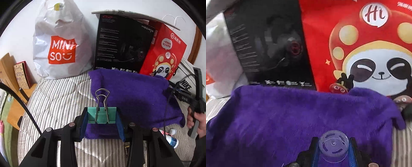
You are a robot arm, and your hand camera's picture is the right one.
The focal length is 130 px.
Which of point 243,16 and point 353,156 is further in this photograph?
point 243,16

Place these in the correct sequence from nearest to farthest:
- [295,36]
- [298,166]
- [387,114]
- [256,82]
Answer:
[298,166] → [387,114] → [295,36] → [256,82]

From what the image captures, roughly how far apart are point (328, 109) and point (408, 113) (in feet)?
0.434

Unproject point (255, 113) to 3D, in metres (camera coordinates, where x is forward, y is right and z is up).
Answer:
(0.261, -0.118, -0.059)

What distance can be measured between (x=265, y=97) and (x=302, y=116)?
9.7cm

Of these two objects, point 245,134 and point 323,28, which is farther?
point 245,134

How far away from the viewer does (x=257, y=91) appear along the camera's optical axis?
0.902 ft

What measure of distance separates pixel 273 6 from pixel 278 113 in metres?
0.196

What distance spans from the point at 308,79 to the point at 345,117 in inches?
4.45

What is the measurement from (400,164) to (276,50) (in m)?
0.286

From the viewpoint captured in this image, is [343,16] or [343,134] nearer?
[343,134]

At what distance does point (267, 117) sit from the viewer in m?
0.242

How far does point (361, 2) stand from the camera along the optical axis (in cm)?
13.5

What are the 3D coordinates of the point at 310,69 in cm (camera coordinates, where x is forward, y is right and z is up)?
(24.9, 0.2, 2.7)

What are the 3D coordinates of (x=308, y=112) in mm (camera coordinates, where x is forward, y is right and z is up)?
(220, -1, -49)

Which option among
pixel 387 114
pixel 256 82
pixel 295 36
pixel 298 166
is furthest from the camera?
pixel 256 82

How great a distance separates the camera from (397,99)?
0.182 m

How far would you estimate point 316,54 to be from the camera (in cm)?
20.8

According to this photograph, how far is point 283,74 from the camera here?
286mm

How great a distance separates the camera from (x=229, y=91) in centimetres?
35.0

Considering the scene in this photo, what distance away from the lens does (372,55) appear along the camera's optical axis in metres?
0.165

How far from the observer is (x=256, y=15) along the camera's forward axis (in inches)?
8.47

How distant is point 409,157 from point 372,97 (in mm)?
108
